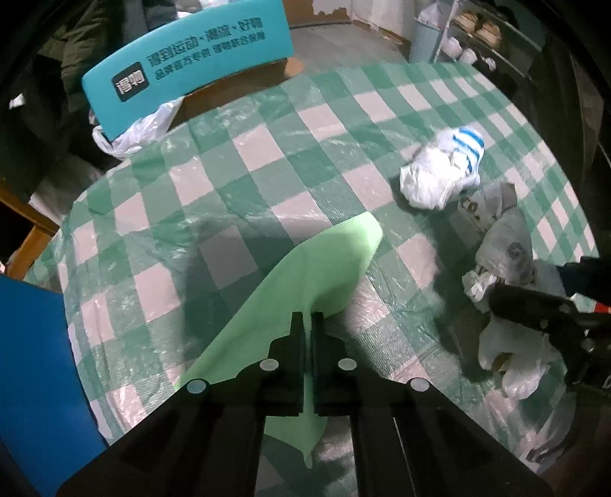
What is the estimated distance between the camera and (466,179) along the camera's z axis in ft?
0.447

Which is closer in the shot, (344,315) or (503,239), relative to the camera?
(503,239)

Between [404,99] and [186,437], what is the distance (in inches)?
11.36

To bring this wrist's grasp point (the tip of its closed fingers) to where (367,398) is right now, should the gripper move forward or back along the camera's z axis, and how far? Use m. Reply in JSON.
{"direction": "back", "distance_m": 0.071}

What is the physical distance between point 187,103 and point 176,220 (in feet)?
0.915

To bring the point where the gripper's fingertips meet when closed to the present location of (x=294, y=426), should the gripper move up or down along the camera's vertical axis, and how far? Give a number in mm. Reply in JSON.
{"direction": "down", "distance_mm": 61}

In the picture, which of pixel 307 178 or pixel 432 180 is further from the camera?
pixel 307 178

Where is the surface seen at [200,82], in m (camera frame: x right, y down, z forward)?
(-0.162, -0.272, 0.262)

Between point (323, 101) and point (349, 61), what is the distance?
885 mm

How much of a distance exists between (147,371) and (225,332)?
2.58 inches

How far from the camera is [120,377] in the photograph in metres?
0.108

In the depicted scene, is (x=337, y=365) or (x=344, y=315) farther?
(x=344, y=315)

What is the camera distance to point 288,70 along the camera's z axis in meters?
0.385

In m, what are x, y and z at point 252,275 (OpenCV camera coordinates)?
(-0.032, 0.011, 0.145)

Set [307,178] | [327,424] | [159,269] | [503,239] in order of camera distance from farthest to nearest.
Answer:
[307,178] > [159,269] > [327,424] > [503,239]

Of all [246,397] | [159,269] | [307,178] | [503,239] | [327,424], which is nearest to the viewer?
[246,397]

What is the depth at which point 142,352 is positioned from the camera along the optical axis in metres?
0.119

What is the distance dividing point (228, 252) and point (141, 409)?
0.129m

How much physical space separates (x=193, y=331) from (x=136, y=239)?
8.2 cm

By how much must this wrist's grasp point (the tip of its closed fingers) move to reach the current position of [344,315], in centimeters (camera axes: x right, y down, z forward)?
(2.5, 0.1, 1.0)

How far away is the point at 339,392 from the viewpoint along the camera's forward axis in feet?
0.221

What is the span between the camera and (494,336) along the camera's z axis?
0.291 ft

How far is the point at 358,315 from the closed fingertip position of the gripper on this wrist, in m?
0.036

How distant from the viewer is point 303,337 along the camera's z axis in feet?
0.318

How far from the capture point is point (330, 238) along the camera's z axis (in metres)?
0.143

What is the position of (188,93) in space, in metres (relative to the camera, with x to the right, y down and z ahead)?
(-0.182, -0.258, 0.269)

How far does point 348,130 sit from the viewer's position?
0.174 meters
